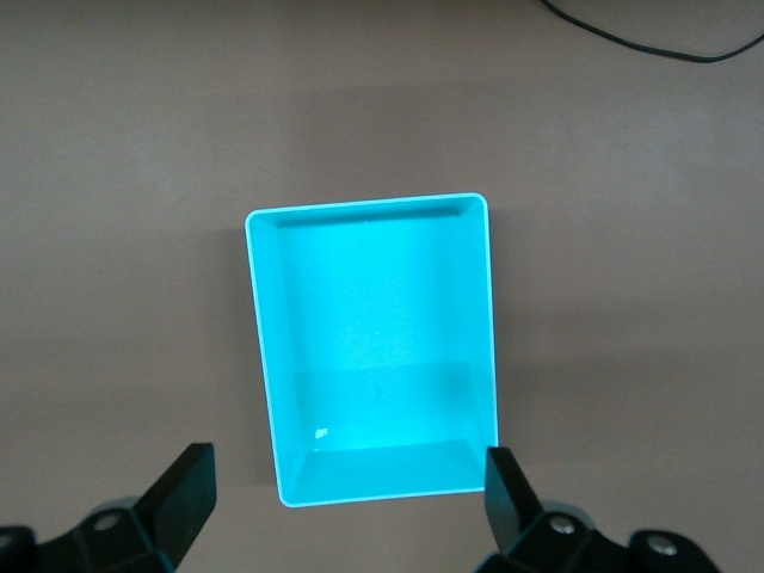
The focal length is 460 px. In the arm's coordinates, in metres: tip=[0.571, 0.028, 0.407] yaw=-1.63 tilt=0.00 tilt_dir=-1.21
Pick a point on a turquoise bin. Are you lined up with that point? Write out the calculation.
Turquoise bin: at (373, 289)
Where the gripper would land: (371, 299)
Offset right in the picture ≈ 0.002 m
Offset up in the picture ≈ 0.012 m
Picture right, in the arm's axes = (cos(yaw), sin(yaw)) = (cos(-1.63), sin(-1.63)) = (-0.059, -0.998)
Picture up, in the arm's axes = (-sin(yaw), cos(yaw)) = (0.998, -0.059)
Move = offset right · picture right + offset up · picture up = 0.002 · (-0.059, -0.998) + 0.012 · (0.998, -0.059) = (0.012, -0.003) m
New position = tip + move = (0.571, 0.028) + (0.012, -0.003) = (0.583, 0.025) m
Distance to move = √(0.012² + (-0.003)²) = 0.012 m
Lined up (within 0.02 m)? 0.012 < 0.02, so yes
